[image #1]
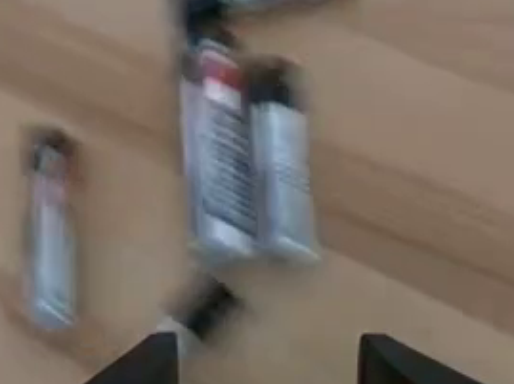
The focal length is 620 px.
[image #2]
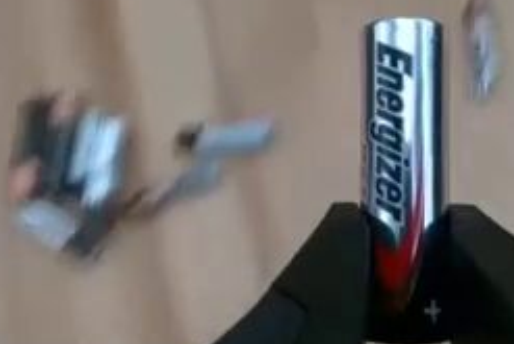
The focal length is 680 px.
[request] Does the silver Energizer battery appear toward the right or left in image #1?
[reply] left
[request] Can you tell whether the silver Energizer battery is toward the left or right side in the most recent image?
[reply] right
